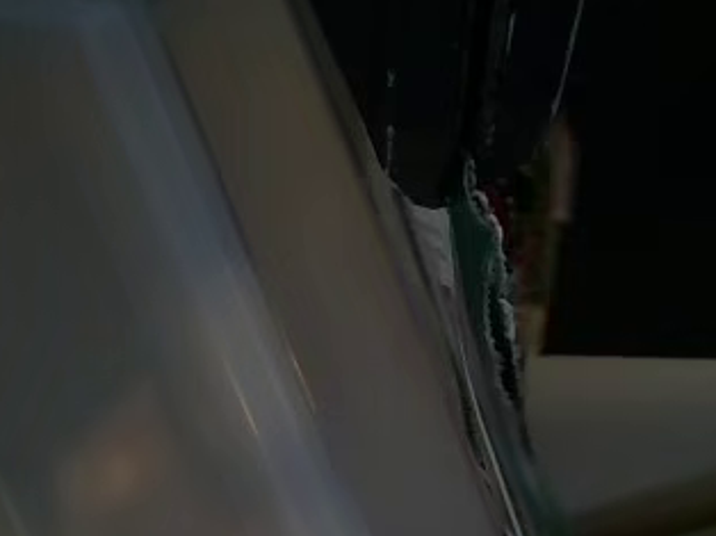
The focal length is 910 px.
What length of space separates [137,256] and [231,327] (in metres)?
0.059

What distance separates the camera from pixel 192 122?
0.437 metres

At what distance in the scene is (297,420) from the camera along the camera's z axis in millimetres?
453

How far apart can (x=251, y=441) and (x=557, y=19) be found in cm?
38.4

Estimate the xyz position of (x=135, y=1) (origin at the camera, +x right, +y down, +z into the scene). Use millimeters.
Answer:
(-102, -122, 422)

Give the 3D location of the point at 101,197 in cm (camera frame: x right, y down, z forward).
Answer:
(-11.1, -3.0, 39.8)

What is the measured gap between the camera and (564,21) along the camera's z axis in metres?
0.074

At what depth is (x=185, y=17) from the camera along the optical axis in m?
0.428

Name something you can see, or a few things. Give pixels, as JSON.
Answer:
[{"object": "clear plastic bin wall", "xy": [94, 425]}]

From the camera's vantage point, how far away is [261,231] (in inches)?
17.61

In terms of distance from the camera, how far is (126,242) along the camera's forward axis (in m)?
0.404

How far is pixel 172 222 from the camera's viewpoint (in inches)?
17.14

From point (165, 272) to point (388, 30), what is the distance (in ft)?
1.187

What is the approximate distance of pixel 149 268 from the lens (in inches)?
16.30

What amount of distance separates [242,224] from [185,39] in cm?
9.0
